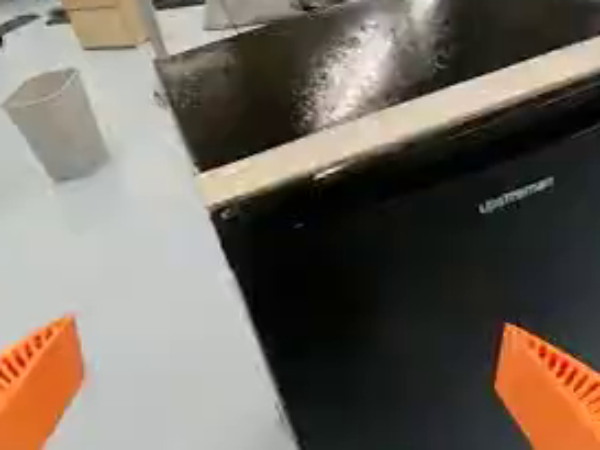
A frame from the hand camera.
In the real scene, the surface at 519,161 and the surface at 267,198 are separated by 20 centimetres, point to point.
The depth of the surface at 121,227 is 182 centimetres.
The range from the camera to the surface at 570,31 is 50 centimetres.
Depth comparison of the surface at 267,198 and the surface at 60,88: the farther is the surface at 60,88.
The estimated distance from the surface at 570,31 to the surface at 451,295 is 28 centimetres.
Measured in 3D, the distance from the surface at 60,88 to the surface at 121,227 is 63 centimetres.
As far as I can tell, the surface at 451,295 is 47 centimetres from the camera.
Of the surface at 519,161 and the surface at 359,396, the camera is farther from the surface at 359,396.
